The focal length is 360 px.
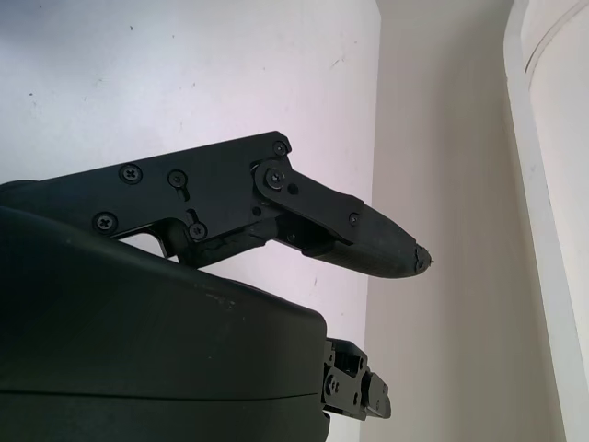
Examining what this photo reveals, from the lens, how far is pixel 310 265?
15.15 inches

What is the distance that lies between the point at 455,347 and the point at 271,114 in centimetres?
37.1

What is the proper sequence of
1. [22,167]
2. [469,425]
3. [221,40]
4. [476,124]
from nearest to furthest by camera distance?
[22,167] → [221,40] → [469,425] → [476,124]

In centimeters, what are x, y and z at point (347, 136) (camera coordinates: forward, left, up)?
(51.7, -6.5, 12.2)

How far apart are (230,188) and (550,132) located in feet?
2.526

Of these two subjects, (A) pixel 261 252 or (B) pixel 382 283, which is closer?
(A) pixel 261 252

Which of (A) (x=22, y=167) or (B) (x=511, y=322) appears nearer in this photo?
(A) (x=22, y=167)

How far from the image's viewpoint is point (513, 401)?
0.421 m

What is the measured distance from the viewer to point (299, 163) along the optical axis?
381 mm

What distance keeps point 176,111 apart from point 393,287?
1.310 feet

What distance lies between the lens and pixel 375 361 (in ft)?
1.621

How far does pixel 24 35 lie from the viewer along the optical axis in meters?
0.161

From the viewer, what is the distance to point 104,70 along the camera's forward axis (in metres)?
0.193

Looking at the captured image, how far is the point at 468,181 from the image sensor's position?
554mm

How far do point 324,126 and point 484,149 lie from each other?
0.286 m

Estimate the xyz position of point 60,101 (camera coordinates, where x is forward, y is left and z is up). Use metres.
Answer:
(0.172, 0.116, 0.058)

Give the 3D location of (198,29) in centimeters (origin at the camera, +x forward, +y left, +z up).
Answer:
(25.9, 7.5, 13.9)

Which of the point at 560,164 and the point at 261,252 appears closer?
the point at 261,252

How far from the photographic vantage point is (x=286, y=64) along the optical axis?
37.1 centimetres

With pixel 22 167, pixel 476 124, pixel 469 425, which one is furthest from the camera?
pixel 476 124

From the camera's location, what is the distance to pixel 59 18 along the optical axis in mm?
174

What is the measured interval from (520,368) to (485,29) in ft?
1.918

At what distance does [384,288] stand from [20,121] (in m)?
0.468
